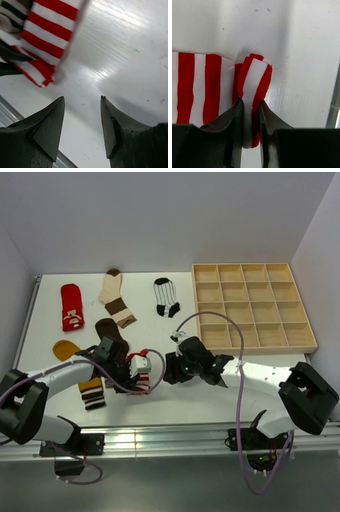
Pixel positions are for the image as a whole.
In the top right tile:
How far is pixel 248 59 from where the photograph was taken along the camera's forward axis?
0.431 feet

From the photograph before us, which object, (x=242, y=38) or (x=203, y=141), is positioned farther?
(x=242, y=38)

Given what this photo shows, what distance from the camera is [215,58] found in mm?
142

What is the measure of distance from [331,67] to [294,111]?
0.252 feet

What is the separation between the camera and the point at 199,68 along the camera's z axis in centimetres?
14.2

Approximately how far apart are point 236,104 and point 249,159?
0.098 metres

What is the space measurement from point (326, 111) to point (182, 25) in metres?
0.207

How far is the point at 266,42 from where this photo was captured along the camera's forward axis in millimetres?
160

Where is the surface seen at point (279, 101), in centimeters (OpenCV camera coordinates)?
(3.0, 2.3, 17.4)

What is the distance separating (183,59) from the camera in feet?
0.457

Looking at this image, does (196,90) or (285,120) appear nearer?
(196,90)

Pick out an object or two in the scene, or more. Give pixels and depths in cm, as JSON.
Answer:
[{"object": "sock", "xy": [188, 91], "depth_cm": 14.2}]

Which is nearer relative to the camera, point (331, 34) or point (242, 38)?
point (242, 38)

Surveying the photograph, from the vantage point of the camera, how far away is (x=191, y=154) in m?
0.031

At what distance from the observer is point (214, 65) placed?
14.2 cm

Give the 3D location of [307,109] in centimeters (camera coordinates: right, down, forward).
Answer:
(7.0, 3.5, 18.4)

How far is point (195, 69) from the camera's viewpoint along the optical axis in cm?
14.1

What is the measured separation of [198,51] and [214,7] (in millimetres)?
50
